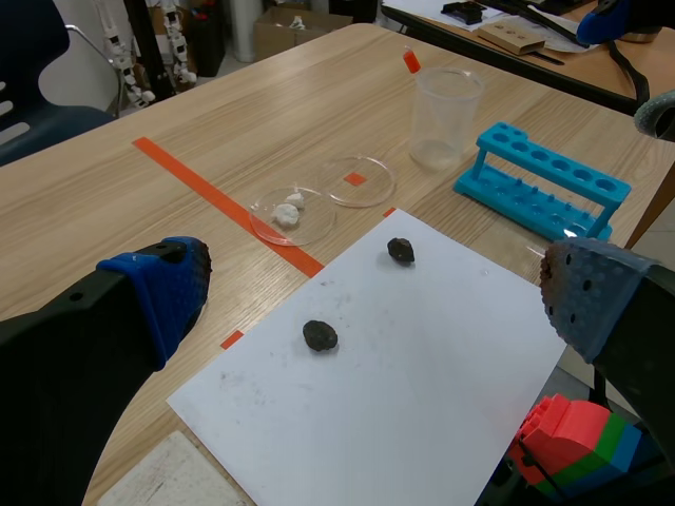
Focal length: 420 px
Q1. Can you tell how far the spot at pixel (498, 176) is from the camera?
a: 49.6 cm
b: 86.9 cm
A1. a

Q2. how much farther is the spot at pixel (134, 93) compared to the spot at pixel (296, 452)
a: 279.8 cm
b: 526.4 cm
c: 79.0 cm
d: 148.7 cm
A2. d

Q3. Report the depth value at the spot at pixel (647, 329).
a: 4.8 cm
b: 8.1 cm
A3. b

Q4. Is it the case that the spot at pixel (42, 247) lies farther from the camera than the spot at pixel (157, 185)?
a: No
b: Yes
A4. a

